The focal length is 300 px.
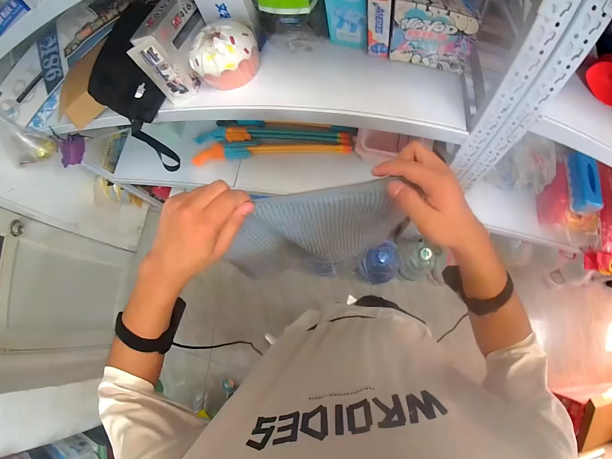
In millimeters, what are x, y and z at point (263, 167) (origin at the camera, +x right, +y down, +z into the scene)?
(-159, -230, 1100)

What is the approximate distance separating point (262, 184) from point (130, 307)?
0.814 m

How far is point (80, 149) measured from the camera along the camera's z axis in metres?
0.873

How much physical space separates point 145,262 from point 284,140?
0.880 metres

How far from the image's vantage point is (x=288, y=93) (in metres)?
0.598

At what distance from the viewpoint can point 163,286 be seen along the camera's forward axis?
0.318 meters

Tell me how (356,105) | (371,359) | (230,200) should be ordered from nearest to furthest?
(230,200) < (371,359) < (356,105)

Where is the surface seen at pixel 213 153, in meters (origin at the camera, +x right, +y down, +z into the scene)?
(-0.378, -0.310, 1.161)

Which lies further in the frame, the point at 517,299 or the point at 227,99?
the point at 227,99

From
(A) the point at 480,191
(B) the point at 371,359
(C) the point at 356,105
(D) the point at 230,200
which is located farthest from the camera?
(A) the point at 480,191

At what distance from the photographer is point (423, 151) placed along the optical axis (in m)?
0.327

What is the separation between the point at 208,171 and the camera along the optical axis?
1.160 meters

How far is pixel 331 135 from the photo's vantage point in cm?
107.8

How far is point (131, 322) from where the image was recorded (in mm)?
318

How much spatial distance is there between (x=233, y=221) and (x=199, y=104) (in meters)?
0.442

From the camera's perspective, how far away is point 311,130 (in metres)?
1.076

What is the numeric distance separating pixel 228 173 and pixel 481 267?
3.275 feet

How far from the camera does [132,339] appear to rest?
1.045ft

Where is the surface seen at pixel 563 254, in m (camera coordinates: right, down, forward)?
(1.191, 0.099, 1.007)

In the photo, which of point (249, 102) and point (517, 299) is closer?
point (517, 299)

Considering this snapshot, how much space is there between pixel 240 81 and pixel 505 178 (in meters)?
0.936

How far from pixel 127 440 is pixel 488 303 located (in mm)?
493
